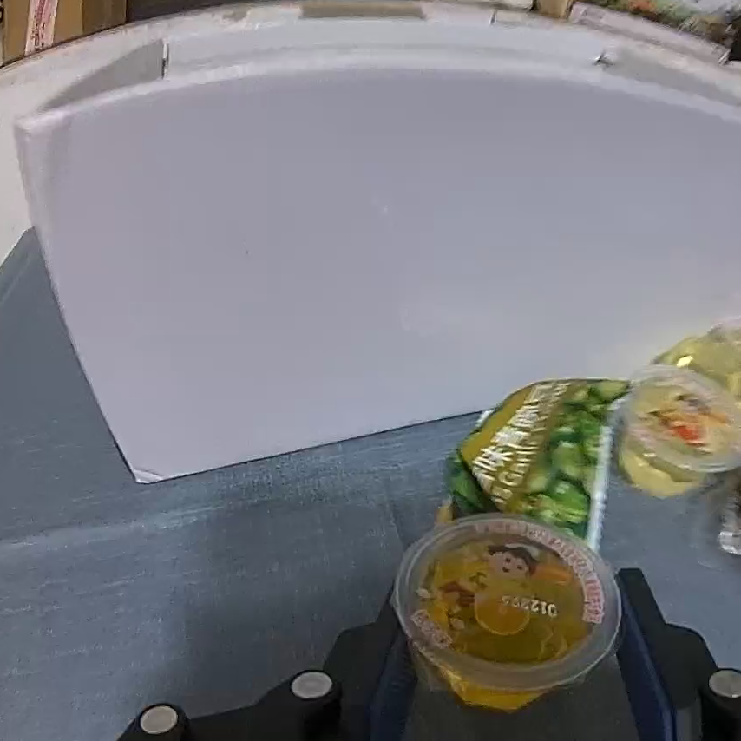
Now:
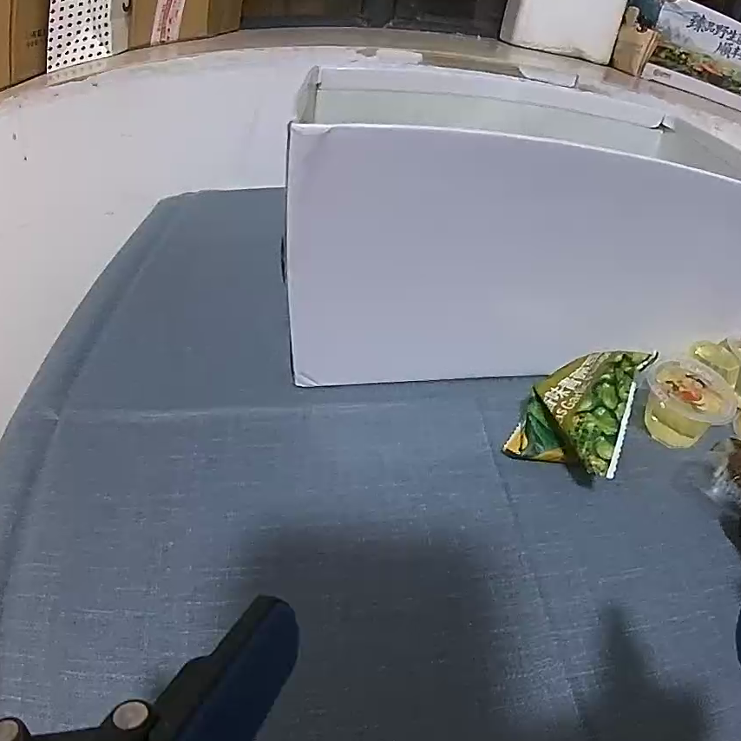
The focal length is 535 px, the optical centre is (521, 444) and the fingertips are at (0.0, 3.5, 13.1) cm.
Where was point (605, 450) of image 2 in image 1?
[574, 548]
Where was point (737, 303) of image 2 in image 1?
[731, 279]
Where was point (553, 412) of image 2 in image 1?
[490, 493]
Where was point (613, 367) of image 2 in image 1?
[574, 411]
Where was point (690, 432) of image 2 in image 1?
[690, 478]
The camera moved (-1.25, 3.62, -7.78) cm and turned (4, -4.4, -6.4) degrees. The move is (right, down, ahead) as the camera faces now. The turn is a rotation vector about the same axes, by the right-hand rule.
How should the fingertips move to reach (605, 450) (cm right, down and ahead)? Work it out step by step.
Same point in image 1: (574, 548)
Lens distortion: small
With the camera's turn undone = (574, 548) rotated by (-4, 4.4, 6.4) degrees = (603, 596)
Parallax in y = 596 - 450 = 146 px
Pixels from centre = 596 - 444 = 152 px
Depth = (focal length × move down - pixels from centre × move ahead) / parallax = (535 × 3.62 - 152 × (-7.78)) / 146 = (1936.7 - (-1182.56)) / 146 = 3119.26 / 146 = 21.4 cm
Right of the camera = (x - centre x) × depth / focal length = (605 - 521) × 21.4 / 535 = 3.4 cm
Down from the camera = (y - centre y) × depth / focal length = (450 - 444) × 21.4 / 535 = 0.2 cm
From the fingertips = (right, down, depth) - fingertips = (3.4, 0.2, 21.4) - (0.0, 3.5, 13.1) = (3.4, -3.3, 8.3) cm
Is that point where the fingertips would close? no
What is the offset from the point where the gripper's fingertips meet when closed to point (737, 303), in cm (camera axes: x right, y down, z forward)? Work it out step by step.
Same point in image 1: (731, 279)
Lens distortion: large, but it mostly cancels out here
With the camera's turn undone = (731, 279) rotated by (-4, 4.4, 6.4) degrees = (791, 341)
Parallax in x = 791 - 737 = 54 px
Pixels from centre = 791 - 521 = 270 px
Depth = (focal length × move right - pixels from centre × move ahead) / parallax = (535 × (-1.25) - 270 × (-7.78)) / 54 = (-668.75 - (-2100.6)) / 54 = 1431.85 / 54 = 26.5 cm
Right of the camera ≈ 11.7 cm
Down from the camera ≈ -7.6 cm
From the fingertips = (right, down, depth) - fingertips = (11.7, -7.6, 26.5) - (0.0, 3.5, 13.1) = (11.7, -11.1, 13.4) cm
Is that point where the fingertips would close? no
